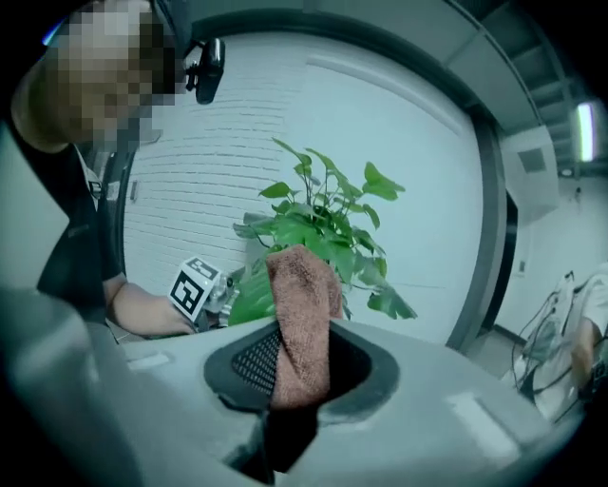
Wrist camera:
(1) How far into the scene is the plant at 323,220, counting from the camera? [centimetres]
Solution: 38.4 cm.
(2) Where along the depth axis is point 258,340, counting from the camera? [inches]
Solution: 2.5 in.
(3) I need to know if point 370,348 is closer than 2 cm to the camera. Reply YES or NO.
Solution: NO.
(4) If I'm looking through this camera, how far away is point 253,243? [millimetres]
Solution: 829 mm.
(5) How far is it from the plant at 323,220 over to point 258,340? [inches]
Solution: 13.7 in.
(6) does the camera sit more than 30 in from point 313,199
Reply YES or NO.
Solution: NO.
